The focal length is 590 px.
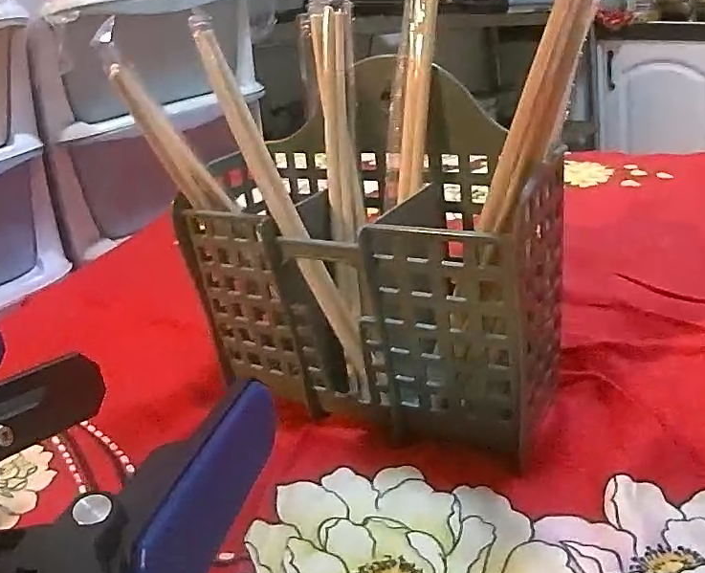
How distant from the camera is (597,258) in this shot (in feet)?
1.25

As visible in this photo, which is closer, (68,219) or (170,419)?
(170,419)

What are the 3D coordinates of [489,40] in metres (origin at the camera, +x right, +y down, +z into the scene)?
(0.437, -0.830, 1.822)

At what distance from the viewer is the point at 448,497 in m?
0.23

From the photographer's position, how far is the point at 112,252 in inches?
22.41

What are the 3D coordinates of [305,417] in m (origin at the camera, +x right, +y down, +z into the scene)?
(-0.025, 0.064, 0.288)

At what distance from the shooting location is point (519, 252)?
0.20 m

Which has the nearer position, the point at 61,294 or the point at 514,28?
the point at 61,294

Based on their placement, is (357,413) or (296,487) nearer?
(296,487)

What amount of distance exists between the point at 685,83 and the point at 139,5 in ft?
4.96

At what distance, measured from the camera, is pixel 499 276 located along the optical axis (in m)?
0.20

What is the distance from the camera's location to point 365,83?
0.912ft

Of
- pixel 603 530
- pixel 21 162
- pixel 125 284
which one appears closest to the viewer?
pixel 603 530

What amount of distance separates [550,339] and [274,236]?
0.423ft

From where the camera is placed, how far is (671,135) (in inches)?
61.28

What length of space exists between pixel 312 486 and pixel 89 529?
17.2 cm

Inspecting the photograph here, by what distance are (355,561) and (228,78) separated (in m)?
0.20

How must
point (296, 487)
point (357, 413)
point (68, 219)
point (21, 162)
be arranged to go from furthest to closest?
1. point (68, 219)
2. point (21, 162)
3. point (357, 413)
4. point (296, 487)

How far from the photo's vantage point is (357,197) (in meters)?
0.28

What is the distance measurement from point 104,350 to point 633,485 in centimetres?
33.2

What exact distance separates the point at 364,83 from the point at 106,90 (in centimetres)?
57.8

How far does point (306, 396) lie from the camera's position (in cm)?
28.6

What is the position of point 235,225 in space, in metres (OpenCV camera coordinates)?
(-0.054, -0.026, 0.264)
